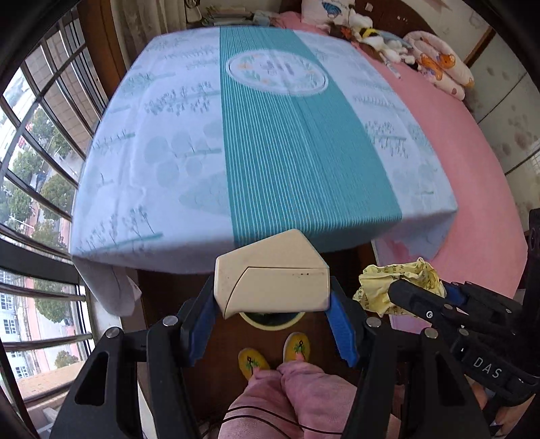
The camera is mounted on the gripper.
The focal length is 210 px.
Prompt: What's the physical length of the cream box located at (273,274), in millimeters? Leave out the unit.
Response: 59

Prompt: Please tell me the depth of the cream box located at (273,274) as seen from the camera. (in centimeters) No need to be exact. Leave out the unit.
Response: 10

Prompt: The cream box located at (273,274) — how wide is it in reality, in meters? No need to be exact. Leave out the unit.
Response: 0.04

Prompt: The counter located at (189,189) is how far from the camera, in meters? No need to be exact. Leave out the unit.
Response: 0.22

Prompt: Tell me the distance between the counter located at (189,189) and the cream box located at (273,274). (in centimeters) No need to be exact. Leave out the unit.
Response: 16

